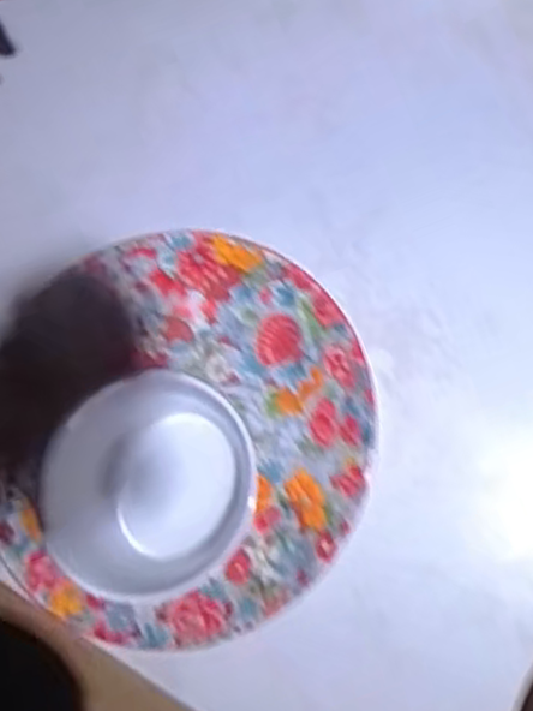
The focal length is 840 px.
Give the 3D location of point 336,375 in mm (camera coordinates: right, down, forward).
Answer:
(39, 10, 463)

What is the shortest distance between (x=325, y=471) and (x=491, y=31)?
28.2 cm

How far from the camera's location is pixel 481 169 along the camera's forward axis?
48.5 centimetres

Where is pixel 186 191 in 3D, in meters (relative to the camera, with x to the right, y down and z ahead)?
(-0.049, -0.102, 0.523)

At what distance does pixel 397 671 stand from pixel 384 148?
0.291 meters

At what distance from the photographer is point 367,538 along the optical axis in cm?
47.8

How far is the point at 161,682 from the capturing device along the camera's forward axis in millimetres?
480

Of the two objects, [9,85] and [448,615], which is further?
[9,85]

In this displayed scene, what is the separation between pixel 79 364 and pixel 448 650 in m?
0.249

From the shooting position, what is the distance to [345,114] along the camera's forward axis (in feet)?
1.668

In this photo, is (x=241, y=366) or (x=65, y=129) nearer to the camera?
(x=241, y=366)

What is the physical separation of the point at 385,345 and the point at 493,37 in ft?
0.665

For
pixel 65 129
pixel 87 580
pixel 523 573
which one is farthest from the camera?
pixel 65 129

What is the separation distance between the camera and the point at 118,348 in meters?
0.490

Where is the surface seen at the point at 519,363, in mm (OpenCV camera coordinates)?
(144, 4, 475)

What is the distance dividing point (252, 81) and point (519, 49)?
0.552 feet

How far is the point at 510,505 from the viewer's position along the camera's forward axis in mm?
468

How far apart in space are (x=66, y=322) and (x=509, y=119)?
283 mm

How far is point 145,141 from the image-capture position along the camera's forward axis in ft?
1.735

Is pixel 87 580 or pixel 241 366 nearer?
pixel 87 580

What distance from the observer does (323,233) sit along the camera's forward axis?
1.643 ft

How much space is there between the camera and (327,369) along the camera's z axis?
0.465 m

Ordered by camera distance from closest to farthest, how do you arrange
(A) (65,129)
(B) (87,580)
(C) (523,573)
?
(B) (87,580) < (C) (523,573) < (A) (65,129)
